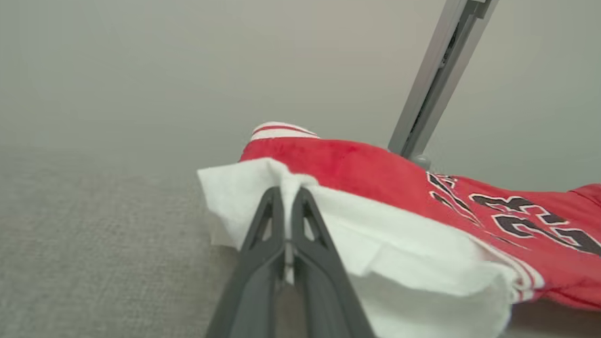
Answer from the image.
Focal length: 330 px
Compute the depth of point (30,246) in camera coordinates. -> approximately 6.3 inches
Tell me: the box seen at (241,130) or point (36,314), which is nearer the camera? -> no box in view
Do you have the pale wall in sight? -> yes
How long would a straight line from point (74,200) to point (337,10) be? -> approximately 16.7 inches
